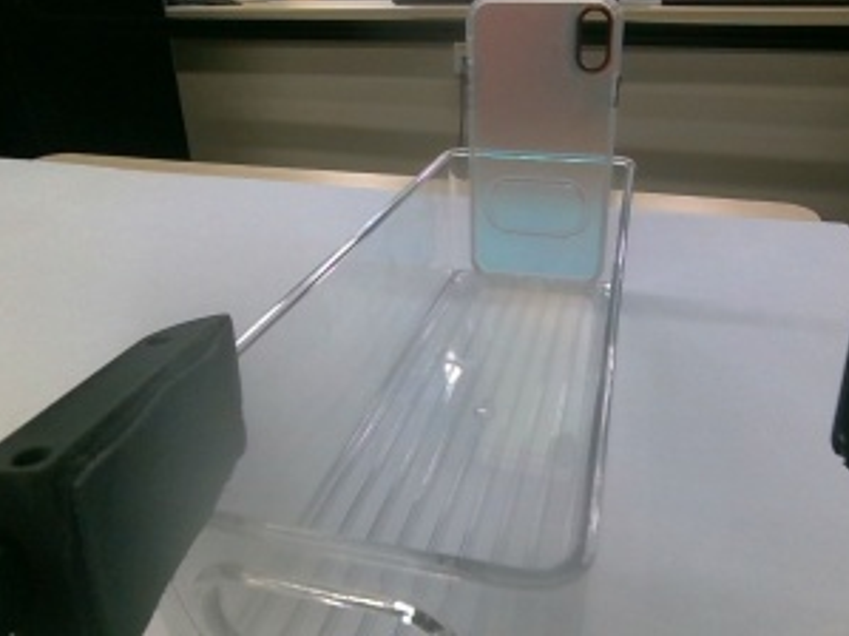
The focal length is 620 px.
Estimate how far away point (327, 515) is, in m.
0.207
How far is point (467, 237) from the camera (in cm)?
34.8
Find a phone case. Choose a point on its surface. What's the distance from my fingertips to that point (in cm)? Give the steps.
Where the fingertips would meet: pixel (530, 330), depth ~ 11.2 cm
Phone case: pixel (543, 35), depth ~ 29.1 cm
Ahead = object depth - fingertip depth = 29.1 - 11.2 = 17.9 cm
Right of the fingertips ~ 2.0 cm
Down from the fingertips ~ -12.9 cm
Distance = sqrt(ahead**2 + right**2 + down**2) = sqrt(17.9**2 + 2.0**2 + (-12.9)**2) = 22.2 cm
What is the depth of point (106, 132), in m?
1.198
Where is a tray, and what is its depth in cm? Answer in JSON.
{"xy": [410, 501], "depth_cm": 21.3}
